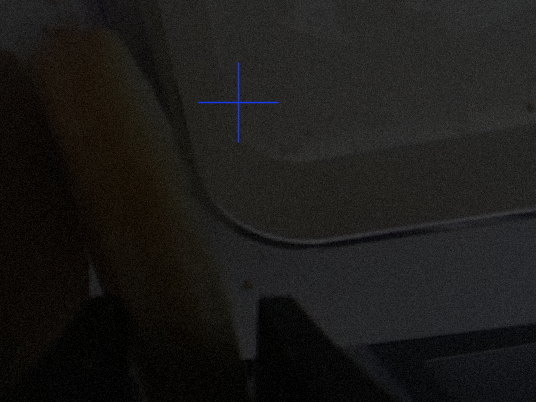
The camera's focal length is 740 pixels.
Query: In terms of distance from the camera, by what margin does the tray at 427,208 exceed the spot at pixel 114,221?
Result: 77 mm
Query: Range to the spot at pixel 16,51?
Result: 174 mm
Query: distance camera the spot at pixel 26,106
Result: 142 mm
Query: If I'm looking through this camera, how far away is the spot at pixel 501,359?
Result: 462 mm
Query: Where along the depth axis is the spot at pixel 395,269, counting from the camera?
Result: 219 mm
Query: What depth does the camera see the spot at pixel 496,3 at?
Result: 175 mm
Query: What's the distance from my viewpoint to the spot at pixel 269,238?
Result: 176 mm
